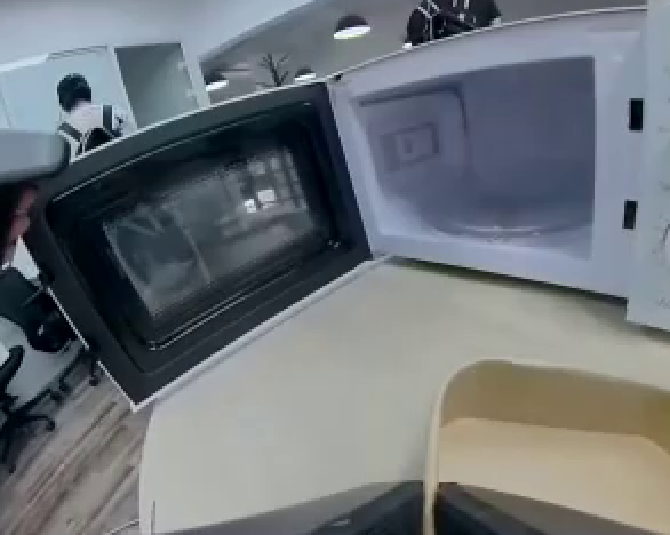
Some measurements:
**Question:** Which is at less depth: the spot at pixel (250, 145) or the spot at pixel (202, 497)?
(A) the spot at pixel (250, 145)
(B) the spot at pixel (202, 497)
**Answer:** B

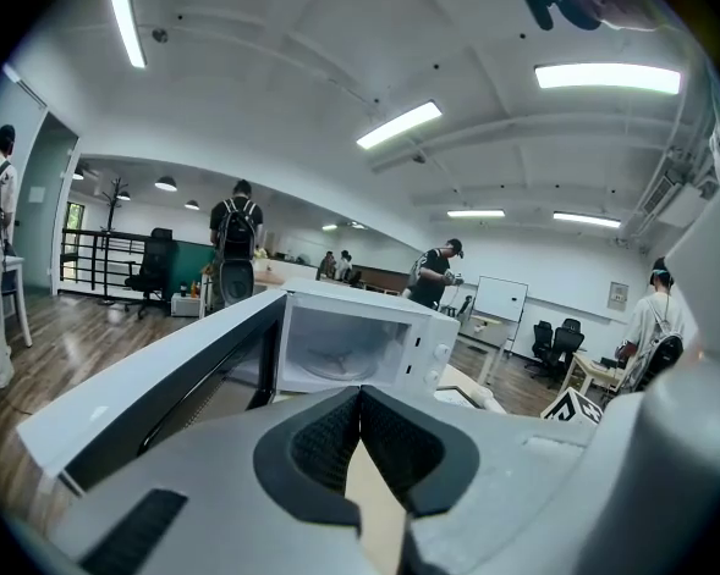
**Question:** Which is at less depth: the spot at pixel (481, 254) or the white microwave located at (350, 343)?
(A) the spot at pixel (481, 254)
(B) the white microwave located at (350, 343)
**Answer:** B

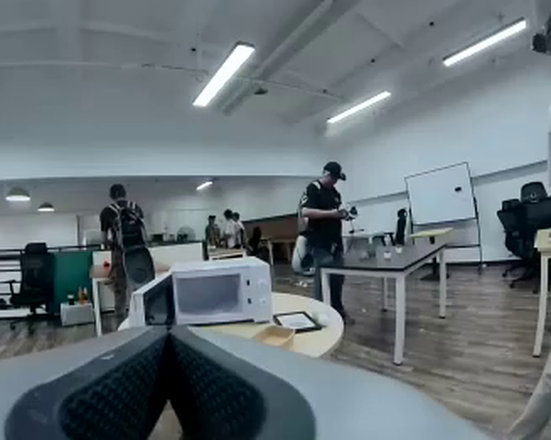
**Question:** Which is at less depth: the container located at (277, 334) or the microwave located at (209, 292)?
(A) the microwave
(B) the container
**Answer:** B

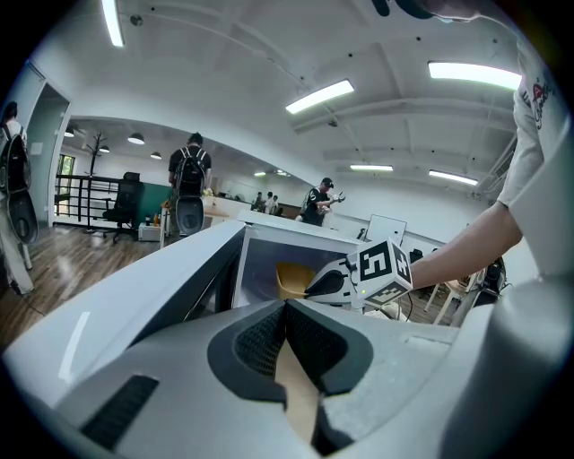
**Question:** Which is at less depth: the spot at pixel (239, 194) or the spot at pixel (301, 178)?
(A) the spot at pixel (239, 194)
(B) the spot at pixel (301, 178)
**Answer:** B

